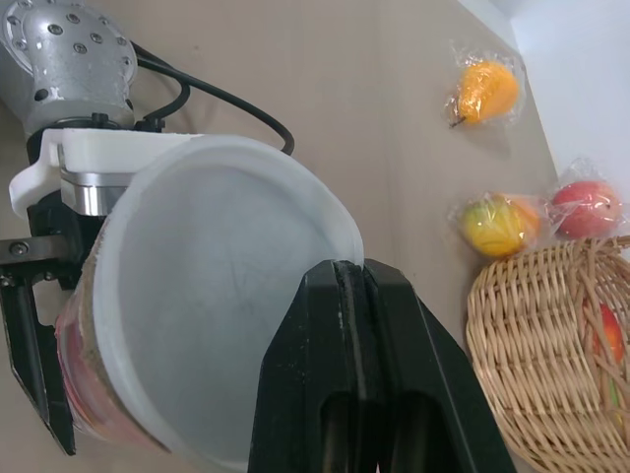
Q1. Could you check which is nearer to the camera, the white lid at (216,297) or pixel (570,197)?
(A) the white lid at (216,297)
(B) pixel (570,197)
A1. A

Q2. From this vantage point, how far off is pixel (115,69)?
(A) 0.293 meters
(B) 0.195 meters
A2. B

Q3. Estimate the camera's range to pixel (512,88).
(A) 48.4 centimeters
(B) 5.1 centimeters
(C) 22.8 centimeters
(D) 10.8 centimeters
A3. A

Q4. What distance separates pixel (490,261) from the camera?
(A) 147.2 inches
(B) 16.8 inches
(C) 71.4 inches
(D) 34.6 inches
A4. B

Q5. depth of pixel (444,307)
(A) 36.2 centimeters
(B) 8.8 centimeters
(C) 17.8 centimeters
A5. A

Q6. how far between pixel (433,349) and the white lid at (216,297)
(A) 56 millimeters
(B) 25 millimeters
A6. A

